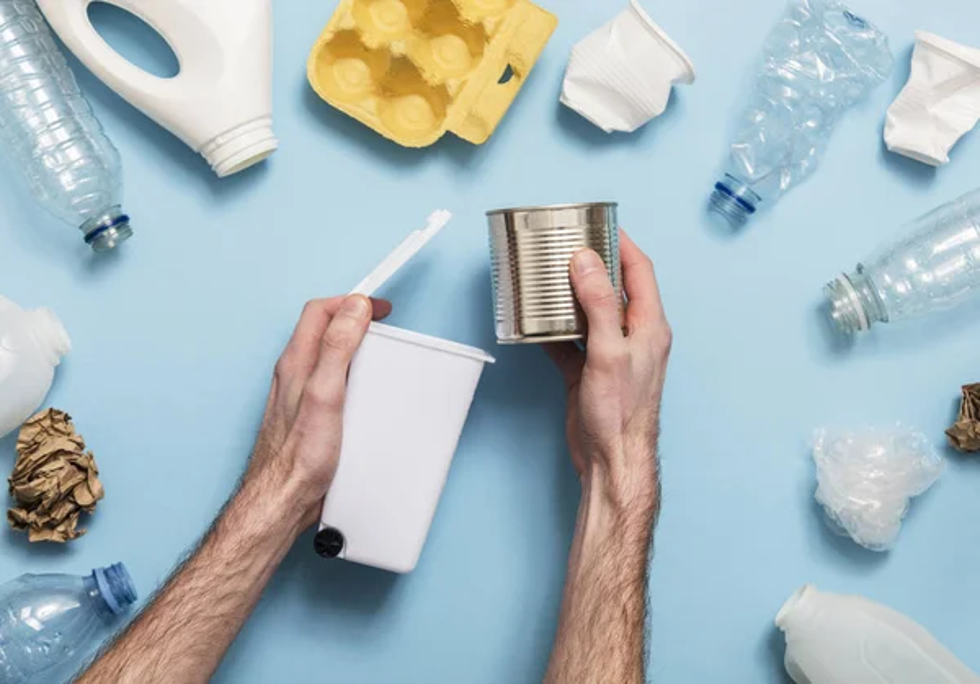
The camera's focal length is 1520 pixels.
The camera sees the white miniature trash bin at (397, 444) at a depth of 932 mm.
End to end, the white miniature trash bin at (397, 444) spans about 144 mm.
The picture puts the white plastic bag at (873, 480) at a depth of 1001 mm.
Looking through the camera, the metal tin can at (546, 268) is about 875 mm away.
